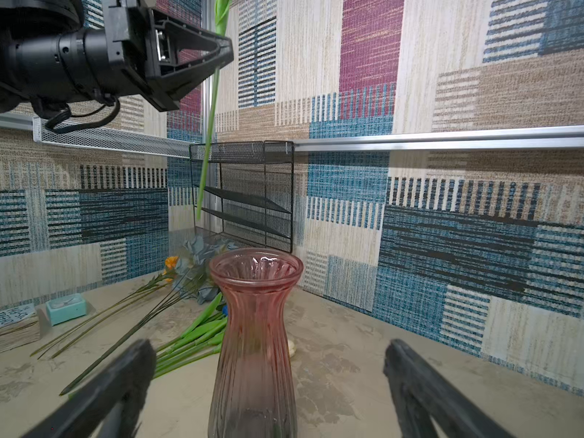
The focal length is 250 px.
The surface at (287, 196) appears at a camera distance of 725 mm.
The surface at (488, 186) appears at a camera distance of 503 mm.
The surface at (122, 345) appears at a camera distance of 426 mm.
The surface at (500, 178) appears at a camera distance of 492 mm.
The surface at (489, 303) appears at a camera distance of 522 mm.
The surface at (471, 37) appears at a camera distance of 480 mm.
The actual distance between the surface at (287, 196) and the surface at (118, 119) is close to 530 mm.
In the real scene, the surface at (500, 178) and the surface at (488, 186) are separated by 21 mm, point to point.
